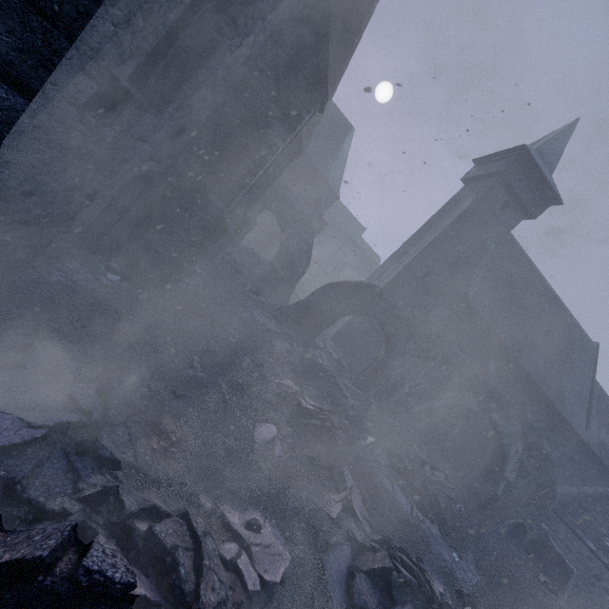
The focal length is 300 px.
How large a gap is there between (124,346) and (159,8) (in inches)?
156

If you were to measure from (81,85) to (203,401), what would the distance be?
3.78 metres

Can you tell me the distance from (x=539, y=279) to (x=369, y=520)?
866 inches

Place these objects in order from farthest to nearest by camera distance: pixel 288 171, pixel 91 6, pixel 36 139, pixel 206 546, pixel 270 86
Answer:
pixel 288 171 → pixel 270 86 → pixel 36 139 → pixel 206 546 → pixel 91 6

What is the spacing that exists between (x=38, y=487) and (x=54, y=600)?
2.50ft

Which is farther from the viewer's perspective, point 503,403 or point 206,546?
point 503,403

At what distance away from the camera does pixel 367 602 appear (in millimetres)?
3814

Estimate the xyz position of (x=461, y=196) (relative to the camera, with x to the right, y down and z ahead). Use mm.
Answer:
(10053, -6894, 19438)

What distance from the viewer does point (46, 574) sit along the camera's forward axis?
167cm

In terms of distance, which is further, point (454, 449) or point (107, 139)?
point (454, 449)

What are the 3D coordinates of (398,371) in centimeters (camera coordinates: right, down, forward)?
(394, 282, 1281)

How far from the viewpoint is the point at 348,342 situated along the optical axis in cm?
1903

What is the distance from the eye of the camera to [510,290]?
1856cm

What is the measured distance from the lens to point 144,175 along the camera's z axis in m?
5.06

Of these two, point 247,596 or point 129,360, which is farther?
point 129,360

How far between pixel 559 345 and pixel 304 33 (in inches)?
933

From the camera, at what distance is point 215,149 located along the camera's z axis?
547cm

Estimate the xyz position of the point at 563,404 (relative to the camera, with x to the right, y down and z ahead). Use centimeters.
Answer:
(1606, 622, 1886)

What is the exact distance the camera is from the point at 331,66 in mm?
8812

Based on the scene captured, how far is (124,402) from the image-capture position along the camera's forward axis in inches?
130

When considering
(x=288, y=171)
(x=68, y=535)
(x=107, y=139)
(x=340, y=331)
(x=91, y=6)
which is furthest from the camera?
(x=288, y=171)

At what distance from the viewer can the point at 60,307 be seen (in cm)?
375

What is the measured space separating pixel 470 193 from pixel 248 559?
21.2 meters
